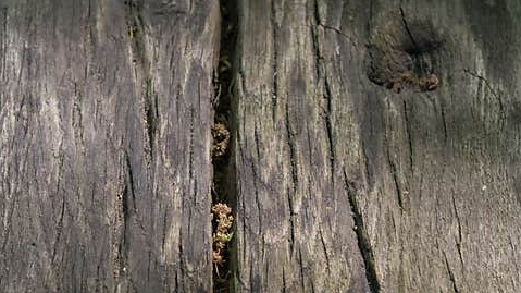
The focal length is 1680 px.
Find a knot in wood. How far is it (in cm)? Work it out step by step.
Location: (405, 55)
Edge pixels: (394, 14), (416, 90)
Apparent size = √((416 − 394)² + (90 − 14)²) = 79 px
Actual size ≈ 3.8 cm
Distance = focal length × actual size / apparent size = 1680 × 3.8 / 79 = 80.8 cm
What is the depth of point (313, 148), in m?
0.765
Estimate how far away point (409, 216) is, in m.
0.742
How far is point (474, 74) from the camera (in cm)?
80.0
